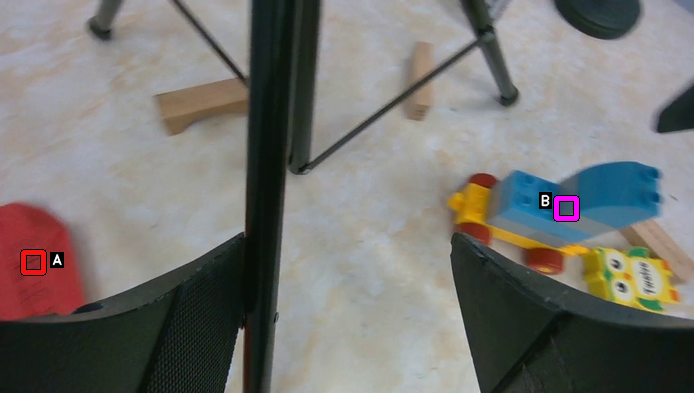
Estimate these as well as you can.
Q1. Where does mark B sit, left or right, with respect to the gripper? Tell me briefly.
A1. Right for mark B.

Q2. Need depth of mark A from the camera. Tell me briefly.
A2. Mark A sits about 235 mm away.

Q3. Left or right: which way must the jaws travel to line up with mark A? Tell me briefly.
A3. Left, no doubt.

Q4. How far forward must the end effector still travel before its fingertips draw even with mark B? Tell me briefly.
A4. Roughly 67 mm ahead of the tips.

